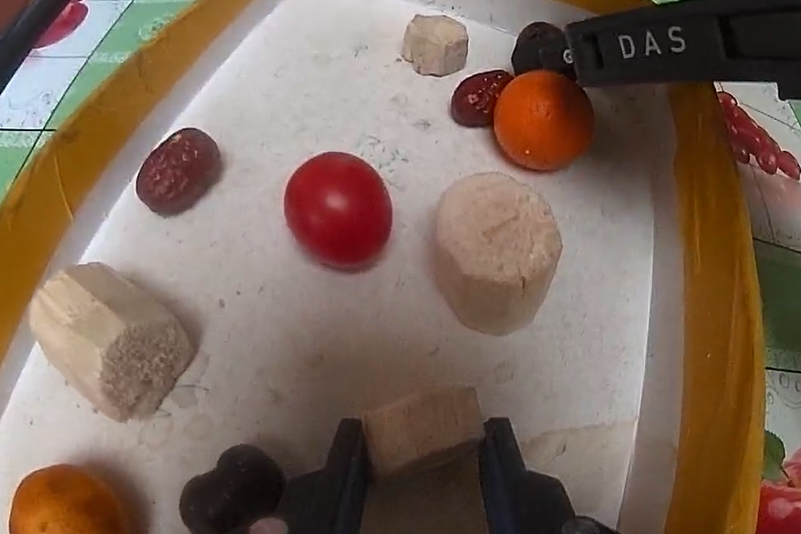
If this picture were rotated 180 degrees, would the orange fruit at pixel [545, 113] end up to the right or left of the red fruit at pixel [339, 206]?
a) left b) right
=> a
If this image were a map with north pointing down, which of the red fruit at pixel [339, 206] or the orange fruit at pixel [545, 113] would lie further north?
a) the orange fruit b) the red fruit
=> b
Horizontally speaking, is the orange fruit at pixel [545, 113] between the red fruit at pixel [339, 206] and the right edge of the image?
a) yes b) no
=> a
